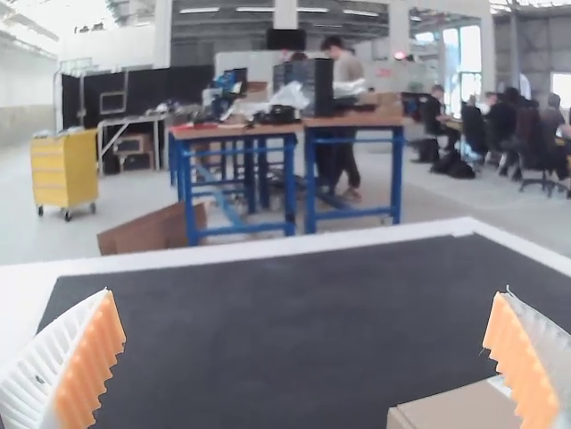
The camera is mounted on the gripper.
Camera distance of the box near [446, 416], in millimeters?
It's about 353 mm away.
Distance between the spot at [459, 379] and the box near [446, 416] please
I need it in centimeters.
Straight line: 22.6 cm.
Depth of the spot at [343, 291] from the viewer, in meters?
Roughly 0.861 m.
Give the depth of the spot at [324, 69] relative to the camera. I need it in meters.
3.153 m, roughly.
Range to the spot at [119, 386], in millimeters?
Maybe 543 mm.
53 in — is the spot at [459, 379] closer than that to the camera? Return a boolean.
true
